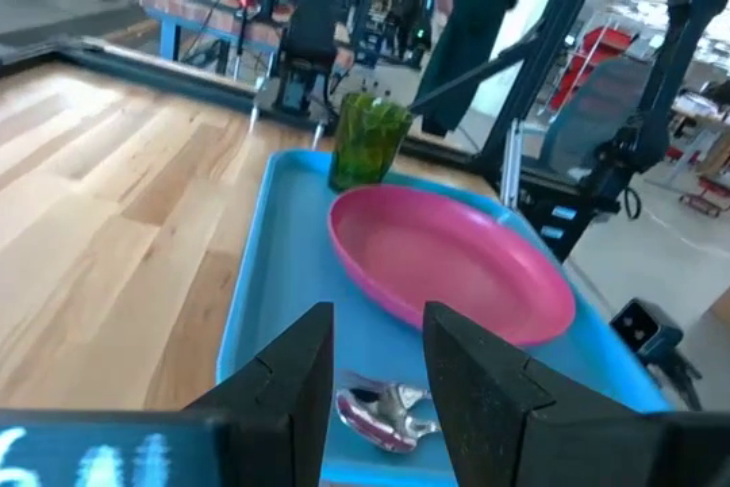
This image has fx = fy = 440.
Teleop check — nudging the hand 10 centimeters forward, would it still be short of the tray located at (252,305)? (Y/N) Y
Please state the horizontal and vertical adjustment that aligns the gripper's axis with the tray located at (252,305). left by 7.9 centimeters / down by 9.6 centimeters
